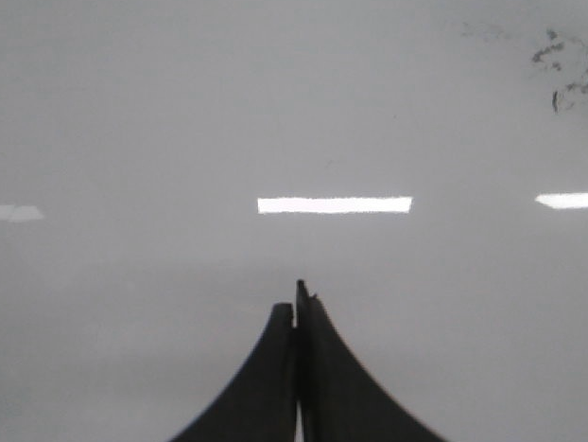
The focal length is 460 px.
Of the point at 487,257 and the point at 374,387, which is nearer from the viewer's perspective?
the point at 374,387

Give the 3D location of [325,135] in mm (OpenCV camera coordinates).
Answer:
(22, -60, 325)

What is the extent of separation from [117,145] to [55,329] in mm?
134

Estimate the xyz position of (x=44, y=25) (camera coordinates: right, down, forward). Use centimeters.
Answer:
(-17.8, -14.0, 33.2)

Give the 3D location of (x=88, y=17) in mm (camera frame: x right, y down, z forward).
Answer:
(-147, -145, 332)

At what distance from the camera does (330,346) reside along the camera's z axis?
9.0 cm

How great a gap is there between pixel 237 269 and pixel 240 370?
0.241 meters

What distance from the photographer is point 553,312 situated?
31.5 centimetres

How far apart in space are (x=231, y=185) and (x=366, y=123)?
0.104 m

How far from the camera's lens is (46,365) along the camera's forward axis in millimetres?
325

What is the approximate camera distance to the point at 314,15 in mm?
331

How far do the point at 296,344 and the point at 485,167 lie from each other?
0.270 meters

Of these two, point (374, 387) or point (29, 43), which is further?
point (29, 43)

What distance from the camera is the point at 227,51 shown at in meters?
0.330

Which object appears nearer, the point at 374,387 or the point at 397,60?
the point at 374,387

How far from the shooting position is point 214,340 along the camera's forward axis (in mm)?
319

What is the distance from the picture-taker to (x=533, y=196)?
320mm

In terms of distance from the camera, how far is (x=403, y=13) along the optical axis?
1.086 ft

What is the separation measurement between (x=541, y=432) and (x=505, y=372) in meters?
0.044

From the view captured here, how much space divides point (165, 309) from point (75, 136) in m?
0.137

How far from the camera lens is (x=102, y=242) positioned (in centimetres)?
32.4
